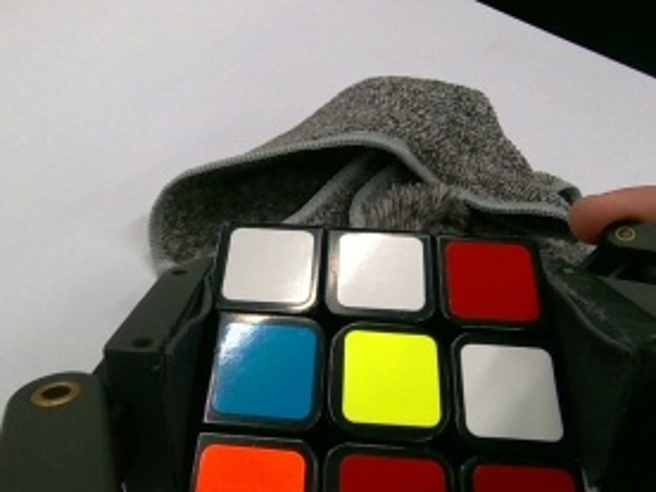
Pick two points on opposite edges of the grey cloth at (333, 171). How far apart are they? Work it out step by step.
Actual size ≈ 14.8 cm
Edges: (182, 175), (531, 167)
Apparent size = sqrt((531 - 182)^2 + (175 - 167)^2) = 349 px
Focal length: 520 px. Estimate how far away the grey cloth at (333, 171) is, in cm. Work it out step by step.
Distance = focal length * actual size / apparent size = 520 * 14.8 / 349 = 22.1 cm
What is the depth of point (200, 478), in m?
0.066
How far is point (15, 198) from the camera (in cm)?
23.3
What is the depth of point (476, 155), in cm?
22.8
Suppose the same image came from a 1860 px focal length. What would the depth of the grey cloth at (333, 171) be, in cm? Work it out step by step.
Distance = focal length * actual size / apparent size = 1860 * 14.8 / 349 = 78.9 cm
